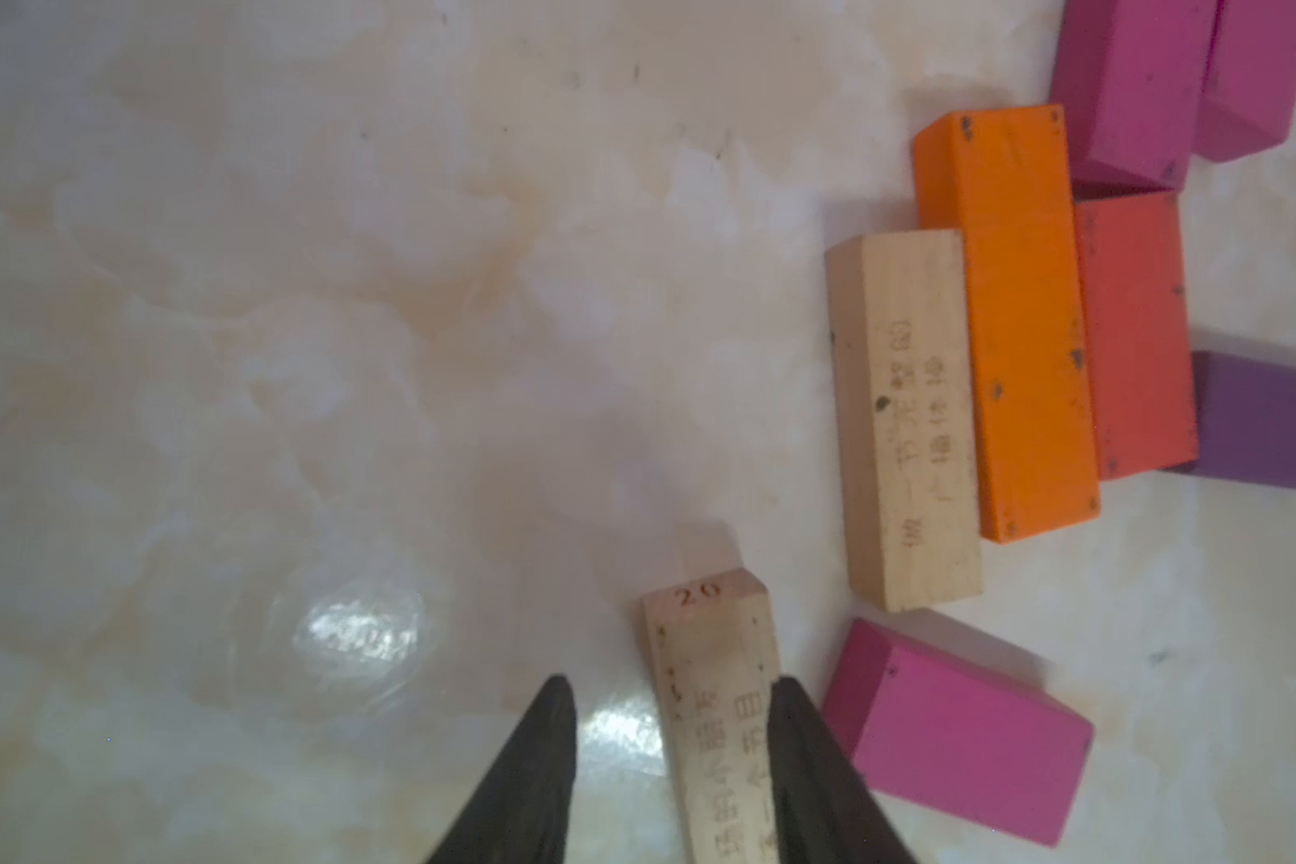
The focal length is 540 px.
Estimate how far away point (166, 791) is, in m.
0.101
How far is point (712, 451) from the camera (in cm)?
12.0
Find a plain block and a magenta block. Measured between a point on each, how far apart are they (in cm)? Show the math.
Plain block: at (705, 630), depth ≈ 10.6 cm
Magenta block: at (953, 740), depth ≈ 11.8 cm
Difference across the image ≈ 6.1 cm
Depth difference = 11.8 - 10.6 = 1.2 cm
Distance = √(difference across the image² + depth difference²) = √(6.1² + 1.2²) = 6.2 cm
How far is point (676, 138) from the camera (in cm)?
11.7
